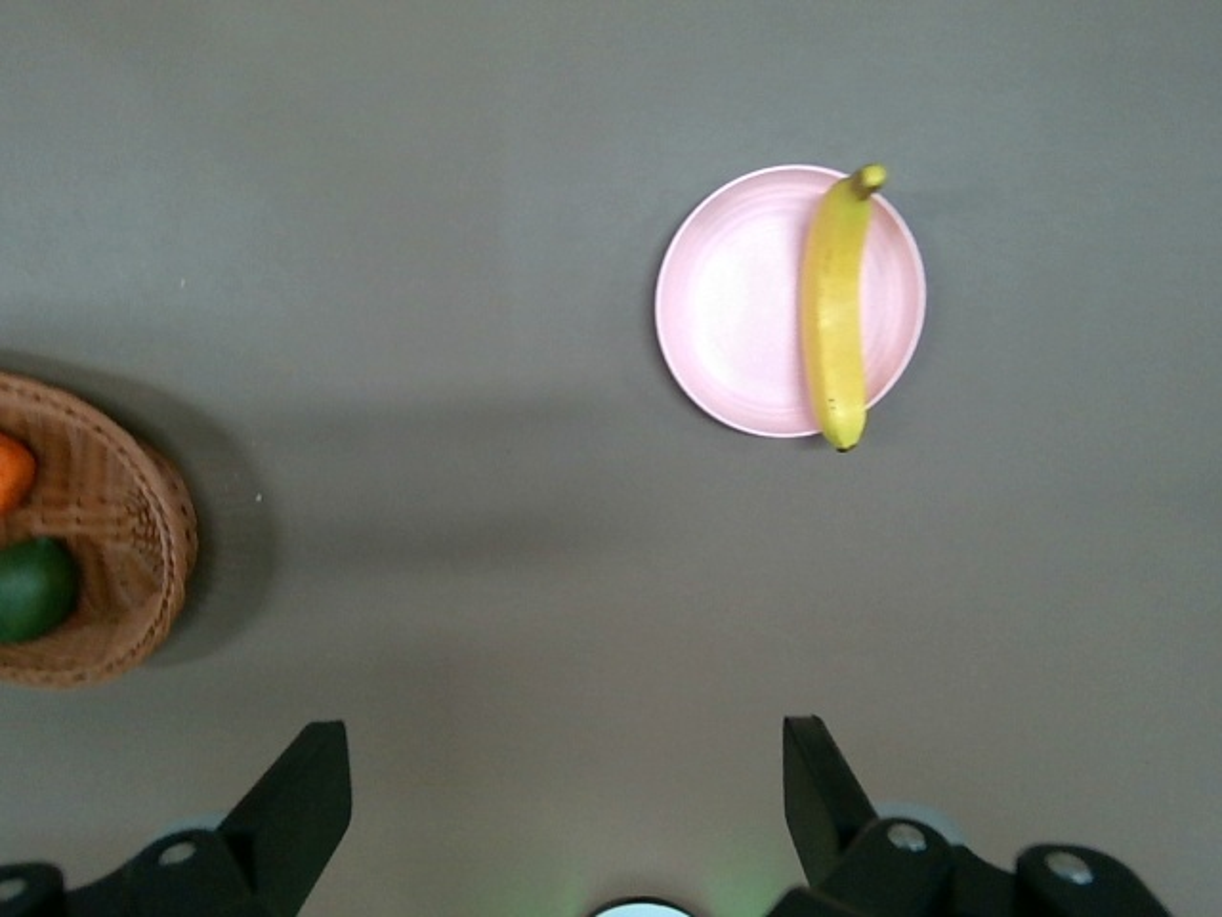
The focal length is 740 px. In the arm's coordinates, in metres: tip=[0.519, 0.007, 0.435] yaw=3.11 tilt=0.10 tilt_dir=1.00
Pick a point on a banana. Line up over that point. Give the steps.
Banana: pixel (829, 285)
Going straight down, the gripper lands at: (624, 425)
Error right in the picture ≈ 0.148 m
Error up in the picture ≈ 0.106 m
Picture right, in the arm's axes = (cos(yaw), sin(yaw)) = (cos(3.11), sin(3.11)) = (-1.000, 0.032)
Picture up, in the arm's axes = (-sin(yaw), cos(yaw)) = (-0.032, -1.000)
Move = error right × picture right + error up × picture up = 0.148 × (-1.000, 0.032) + 0.106 × (-0.032, -1.000) = (-0.151, -0.101) m
Target = tip + move = (0.519, 0.007) + (-0.151, -0.101) = (0.368, -0.094) m
Length of the move = √((-0.151)² + (-0.101)²) = 0.182 m
Lined up already (within 0.02 m)? 0.182 ≥ 0.02, so no
